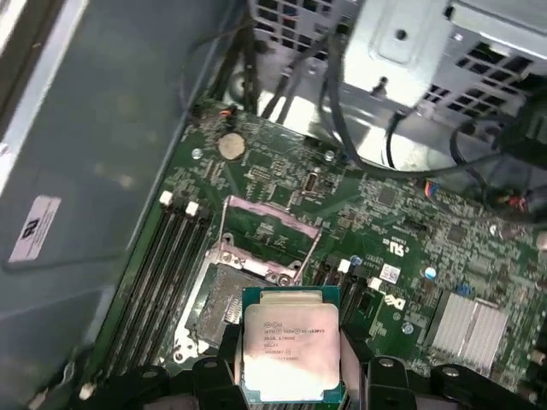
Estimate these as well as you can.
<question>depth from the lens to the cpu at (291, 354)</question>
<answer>Roughly 15.3 centimeters.</answer>
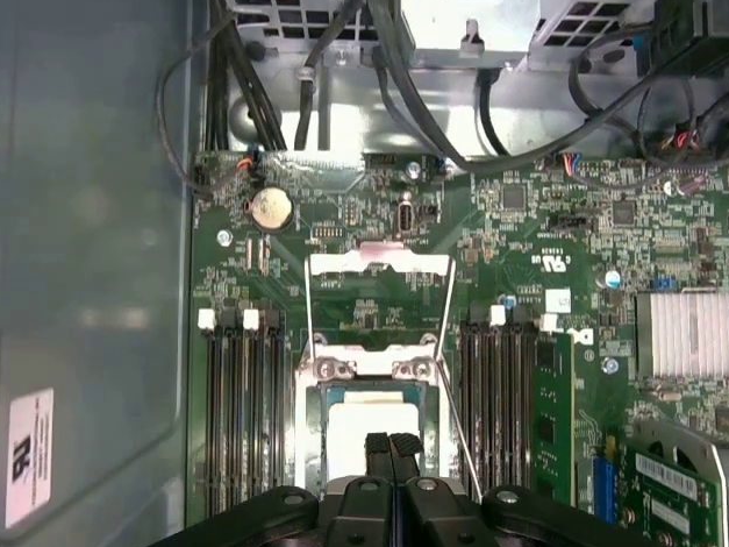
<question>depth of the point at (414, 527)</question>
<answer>Roughly 10.2 centimeters.</answer>
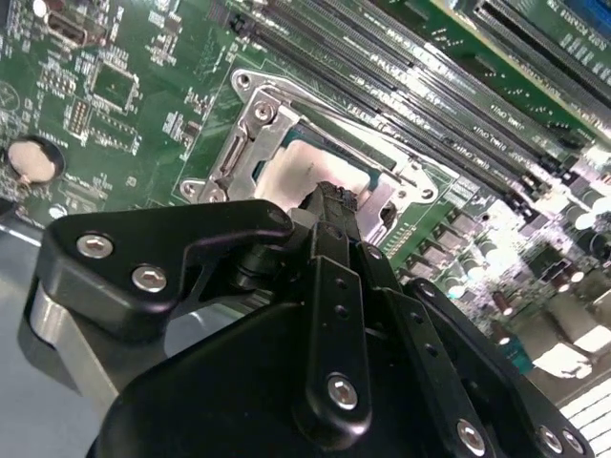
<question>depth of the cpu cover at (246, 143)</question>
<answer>Roughly 15.9 centimeters.</answer>
